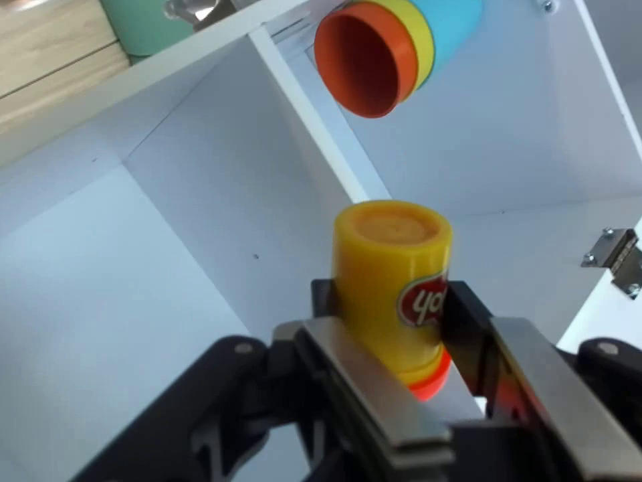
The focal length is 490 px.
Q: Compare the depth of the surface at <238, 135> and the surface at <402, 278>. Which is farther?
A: surface at <238, 135>
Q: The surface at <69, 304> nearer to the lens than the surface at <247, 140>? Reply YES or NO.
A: NO
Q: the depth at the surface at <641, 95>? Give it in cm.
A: 57.0
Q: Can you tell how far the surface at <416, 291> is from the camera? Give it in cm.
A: 14.2
